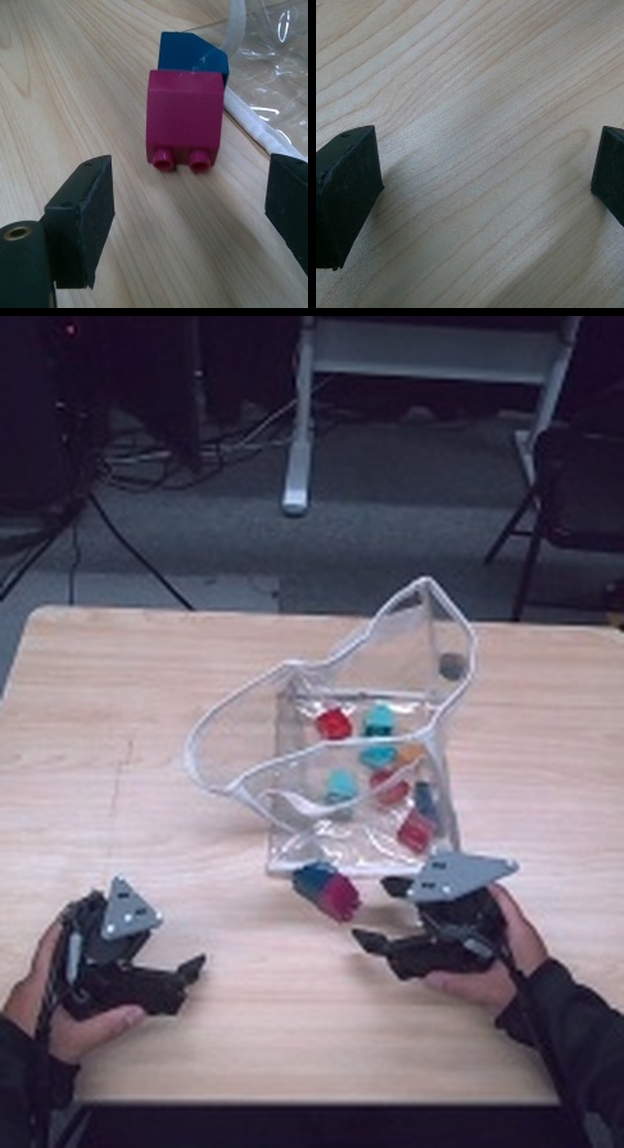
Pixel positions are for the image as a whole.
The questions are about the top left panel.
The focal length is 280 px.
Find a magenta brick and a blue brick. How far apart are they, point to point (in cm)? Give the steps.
Magenta brick: at (185, 116), depth ≈ 12.1 cm
Blue brick: at (191, 58), depth ≈ 12.7 cm
Gap across the image ≈ 2.7 cm
Depth gap = 12.7 − 12.1 = 0.6 cm
Straight-line distance = √(gap across the image² + depth gap²) = √(2.7² + 0.6²) = 2.8 cm
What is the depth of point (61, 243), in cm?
6.4
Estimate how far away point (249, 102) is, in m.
0.153
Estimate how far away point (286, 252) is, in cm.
11.0
